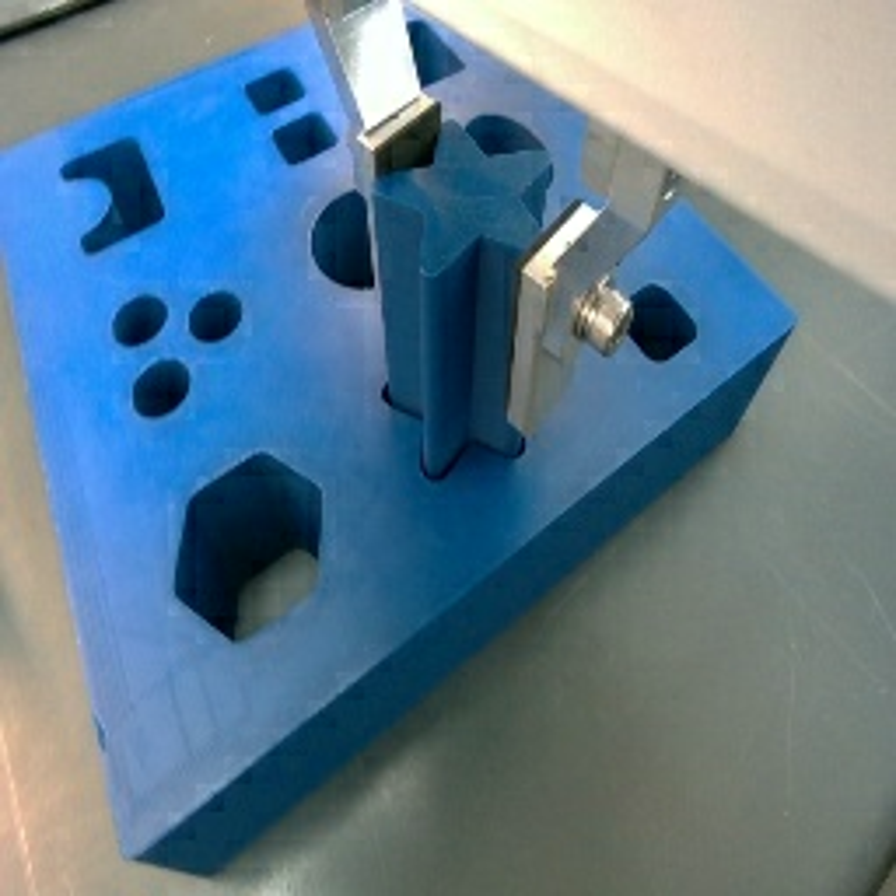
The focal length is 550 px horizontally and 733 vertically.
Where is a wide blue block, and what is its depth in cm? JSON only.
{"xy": [208, 404], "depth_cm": 17.3}
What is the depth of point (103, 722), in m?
0.134
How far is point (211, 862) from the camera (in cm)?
15.3
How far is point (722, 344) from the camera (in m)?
0.183
